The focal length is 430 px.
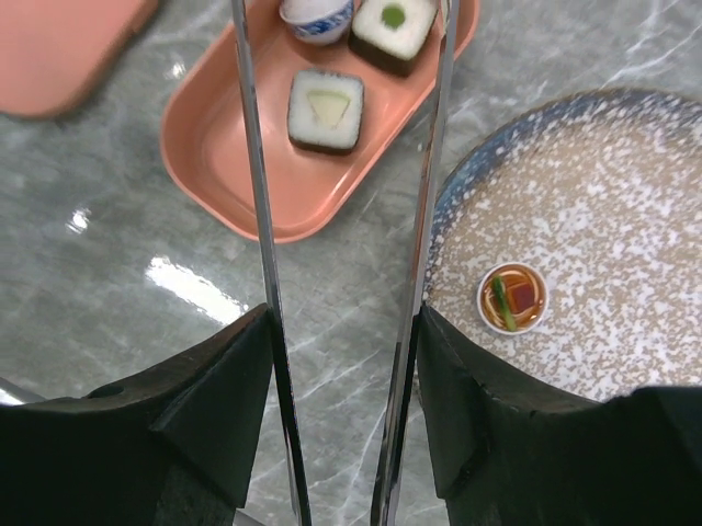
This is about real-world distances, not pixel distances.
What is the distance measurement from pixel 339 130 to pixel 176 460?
0.654 feet

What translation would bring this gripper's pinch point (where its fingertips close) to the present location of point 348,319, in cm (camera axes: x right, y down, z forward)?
(-0.2, 1.8, 12.2)

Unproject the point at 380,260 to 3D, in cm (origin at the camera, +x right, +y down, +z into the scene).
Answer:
(1.3, 0.0, 27.1)

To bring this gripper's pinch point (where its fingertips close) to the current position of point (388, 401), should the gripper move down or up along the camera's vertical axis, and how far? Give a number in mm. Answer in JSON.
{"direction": "down", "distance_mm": 71}

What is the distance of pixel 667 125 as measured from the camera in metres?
0.268

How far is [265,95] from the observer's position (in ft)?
0.847

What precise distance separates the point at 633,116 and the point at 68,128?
34.5cm

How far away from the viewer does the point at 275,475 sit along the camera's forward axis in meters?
0.270

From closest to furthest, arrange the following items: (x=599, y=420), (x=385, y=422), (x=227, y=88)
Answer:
(x=599, y=420) < (x=227, y=88) < (x=385, y=422)

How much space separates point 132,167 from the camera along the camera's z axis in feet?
0.846

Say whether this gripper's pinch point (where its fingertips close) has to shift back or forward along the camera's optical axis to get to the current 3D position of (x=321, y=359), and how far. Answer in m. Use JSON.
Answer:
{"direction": "forward", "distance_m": 0.121}

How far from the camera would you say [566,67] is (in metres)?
0.277

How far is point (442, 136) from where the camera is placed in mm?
271

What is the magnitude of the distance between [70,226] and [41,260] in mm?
27

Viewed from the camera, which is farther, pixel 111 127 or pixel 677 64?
pixel 677 64

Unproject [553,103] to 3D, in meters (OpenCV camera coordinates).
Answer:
(0.115, -0.093, 0.254)

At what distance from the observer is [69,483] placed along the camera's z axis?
0.166 ft

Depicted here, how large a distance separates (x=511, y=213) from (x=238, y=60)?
181mm

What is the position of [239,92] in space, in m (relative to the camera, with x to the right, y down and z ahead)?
(-0.071, -0.099, 0.254)

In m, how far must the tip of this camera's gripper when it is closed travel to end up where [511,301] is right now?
0.133

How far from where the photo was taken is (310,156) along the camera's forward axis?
0.858 ft

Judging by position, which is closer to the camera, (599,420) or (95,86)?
(599,420)

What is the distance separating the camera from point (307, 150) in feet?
0.847

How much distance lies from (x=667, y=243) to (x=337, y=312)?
0.218 metres

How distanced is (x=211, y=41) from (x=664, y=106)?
0.281 metres

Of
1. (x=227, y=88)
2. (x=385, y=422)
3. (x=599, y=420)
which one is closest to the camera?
(x=599, y=420)

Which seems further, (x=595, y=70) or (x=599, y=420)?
(x=595, y=70)
